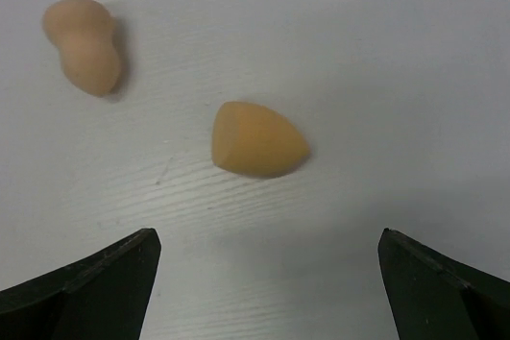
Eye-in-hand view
Input: Gripper pointing at the orange wedge-cut sponge with under 0.02 meters of offset from its axis?
(a) No
(b) Yes
Output: b
Input: How far in the gripper's pointing direction does the orange wedge-cut sponge lie beyond the fingertips?
(a) 0.106 meters
(b) 0.063 meters
Output: b
